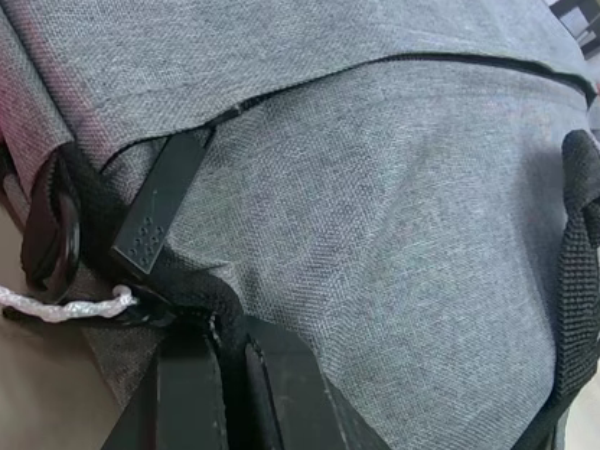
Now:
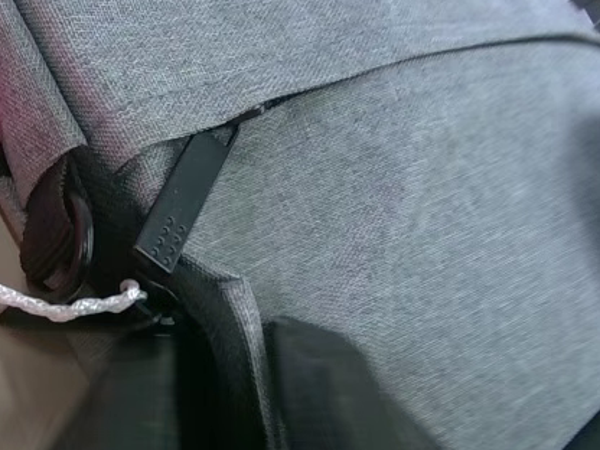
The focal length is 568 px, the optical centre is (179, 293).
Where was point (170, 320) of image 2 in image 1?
moved
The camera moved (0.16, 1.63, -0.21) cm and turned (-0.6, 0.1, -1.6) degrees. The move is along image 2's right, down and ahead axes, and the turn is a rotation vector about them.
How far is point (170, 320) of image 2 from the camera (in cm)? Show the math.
Same point in image 1: it moved, so can't triangulate
Depth by eye ≈ 9.3 cm
